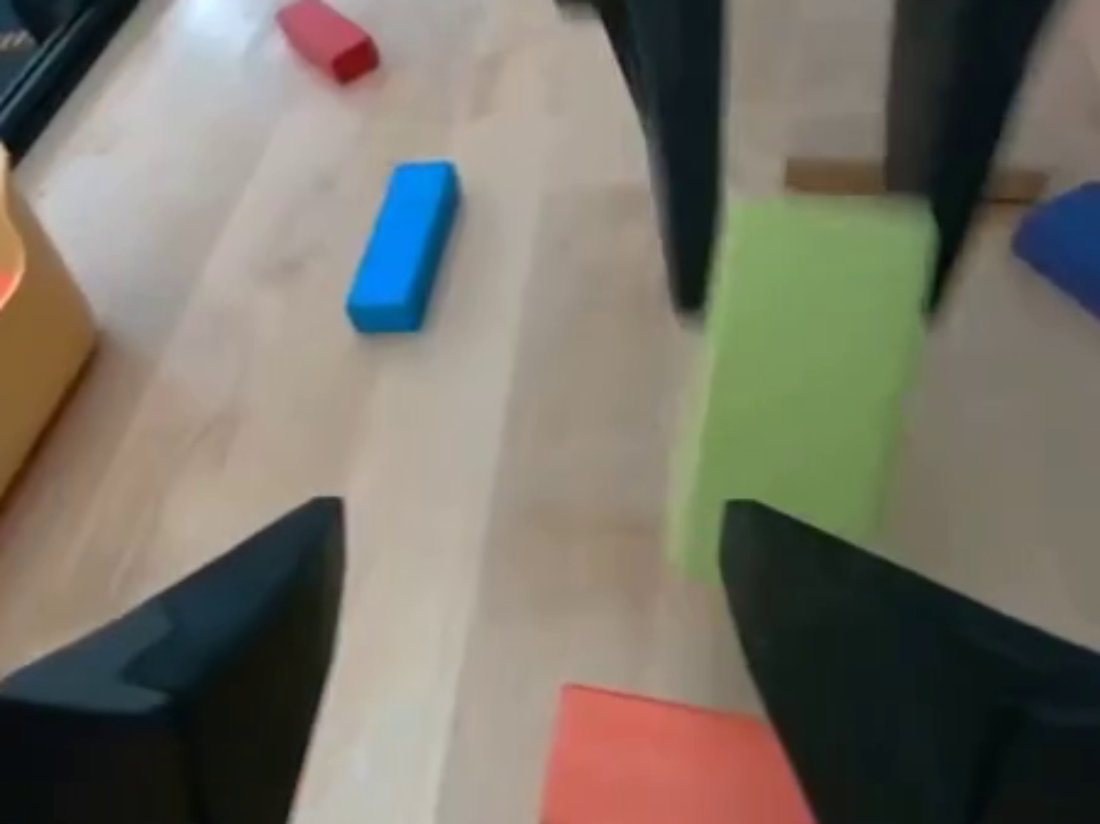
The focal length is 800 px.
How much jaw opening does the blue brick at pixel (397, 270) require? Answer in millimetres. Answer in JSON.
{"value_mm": 27}
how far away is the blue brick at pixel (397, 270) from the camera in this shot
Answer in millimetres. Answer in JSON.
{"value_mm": 279}
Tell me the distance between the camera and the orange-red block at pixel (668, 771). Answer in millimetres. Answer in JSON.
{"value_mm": 152}
